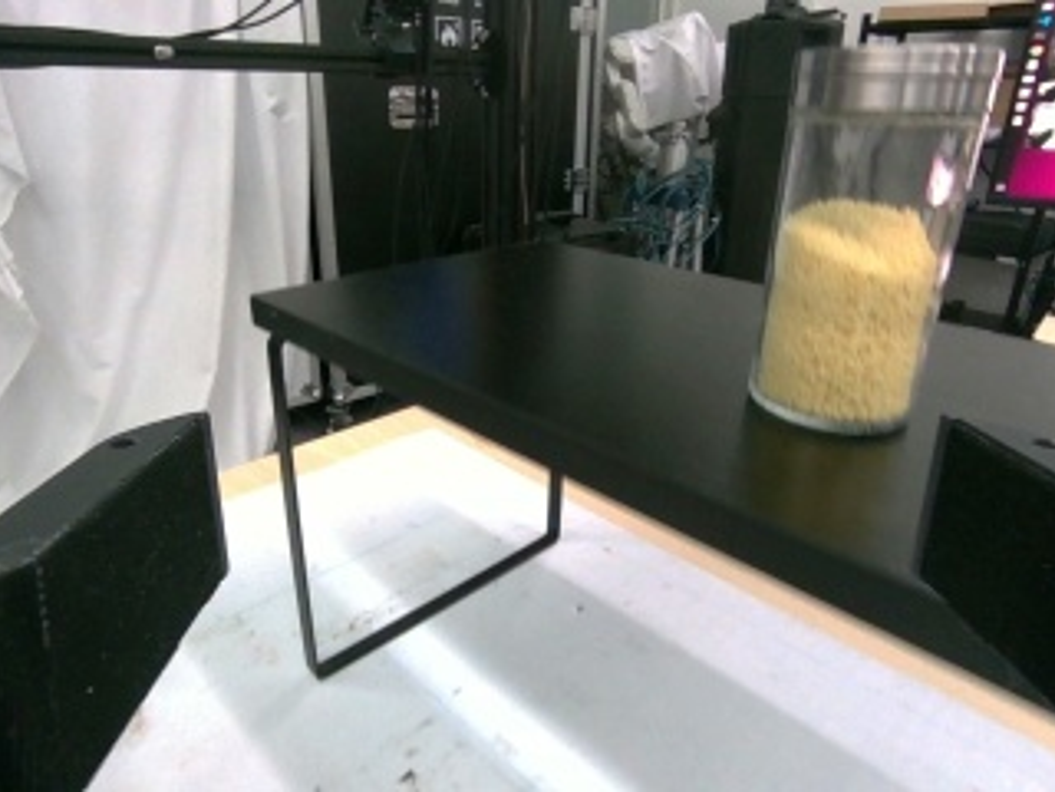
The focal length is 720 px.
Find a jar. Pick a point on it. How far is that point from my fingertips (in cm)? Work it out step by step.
Where the fingertips would meet: pixel (557, 436), depth ≈ 11.2 cm
Jar: pixel (868, 232), depth ≈ 18.5 cm
Ahead = object depth - fingertip depth = 18.5 - 11.2 = 7.3 cm
Right of the fingertips ≈ 8.7 cm
Down from the fingertips ≈ -4.8 cm
Straight-line distance = √(ahead² + right² + down²) = √(7.3² + 8.7² + (-4.8)²) = 12.3 cm
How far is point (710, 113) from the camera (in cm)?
253.2
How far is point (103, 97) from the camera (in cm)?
148.1
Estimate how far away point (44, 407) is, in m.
1.551
